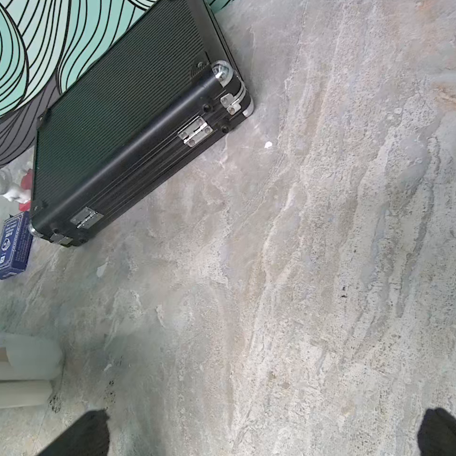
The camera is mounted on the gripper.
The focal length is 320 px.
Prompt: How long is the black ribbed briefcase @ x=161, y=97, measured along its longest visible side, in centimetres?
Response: Roughly 29.3cm.

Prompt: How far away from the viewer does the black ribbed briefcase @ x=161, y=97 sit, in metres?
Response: I'd estimate 0.335m.

